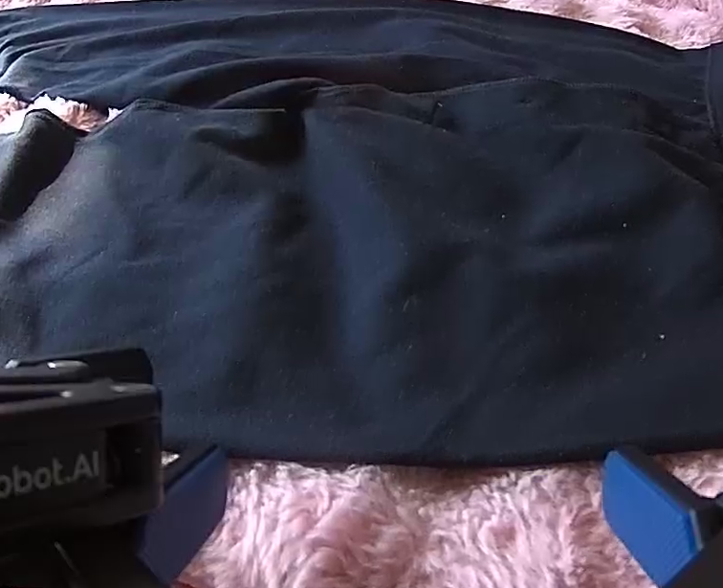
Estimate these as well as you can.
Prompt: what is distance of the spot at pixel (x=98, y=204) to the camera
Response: Depth: 35.6 cm.

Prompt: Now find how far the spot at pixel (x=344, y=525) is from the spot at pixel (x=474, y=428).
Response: About 5.5 cm.

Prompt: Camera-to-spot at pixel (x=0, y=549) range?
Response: The spot at pixel (x=0, y=549) sits about 8.6 cm away.

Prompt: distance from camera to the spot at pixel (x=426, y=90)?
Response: I'd say 40.5 cm.

